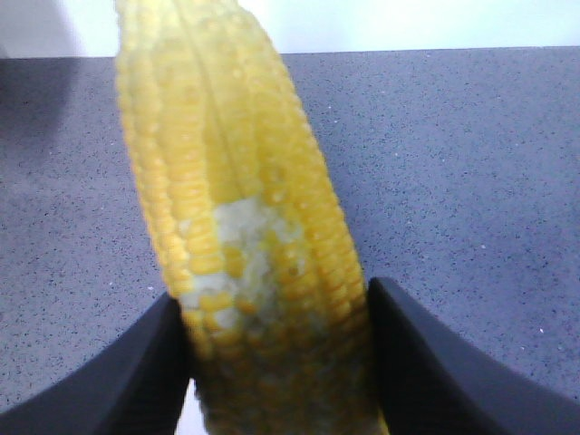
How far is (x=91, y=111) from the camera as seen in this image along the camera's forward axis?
1.800 ft

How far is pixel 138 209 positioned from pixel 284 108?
1.337 feet

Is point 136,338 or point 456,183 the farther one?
point 456,183

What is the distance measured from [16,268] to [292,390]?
0.442 meters

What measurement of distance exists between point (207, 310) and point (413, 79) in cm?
49.0

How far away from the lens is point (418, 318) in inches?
3.70

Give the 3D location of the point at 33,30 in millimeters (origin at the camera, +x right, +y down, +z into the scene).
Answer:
(-303, -211, 558)

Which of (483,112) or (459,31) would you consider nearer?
(483,112)

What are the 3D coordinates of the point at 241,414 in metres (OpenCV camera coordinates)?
(-0.008, 0.048, 0.100)

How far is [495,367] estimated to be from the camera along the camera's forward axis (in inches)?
3.02

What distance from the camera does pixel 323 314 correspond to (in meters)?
0.098

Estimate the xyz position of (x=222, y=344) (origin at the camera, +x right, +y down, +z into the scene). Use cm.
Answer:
(-1.2, 3.1, 9.7)

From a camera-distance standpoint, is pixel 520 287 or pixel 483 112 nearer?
pixel 520 287

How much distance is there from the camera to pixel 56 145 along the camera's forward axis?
0.527 metres

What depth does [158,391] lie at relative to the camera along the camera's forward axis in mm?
88

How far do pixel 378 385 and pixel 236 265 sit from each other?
48 mm

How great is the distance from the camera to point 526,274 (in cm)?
40.0

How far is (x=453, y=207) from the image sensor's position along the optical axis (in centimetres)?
44.1

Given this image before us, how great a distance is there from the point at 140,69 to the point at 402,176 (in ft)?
1.331

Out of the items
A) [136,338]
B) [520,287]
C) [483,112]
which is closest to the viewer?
[136,338]

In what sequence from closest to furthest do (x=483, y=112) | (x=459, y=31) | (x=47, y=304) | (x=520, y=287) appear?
(x=520, y=287) < (x=47, y=304) < (x=483, y=112) < (x=459, y=31)

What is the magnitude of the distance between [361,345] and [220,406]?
35 millimetres

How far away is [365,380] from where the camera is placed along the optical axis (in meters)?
0.106
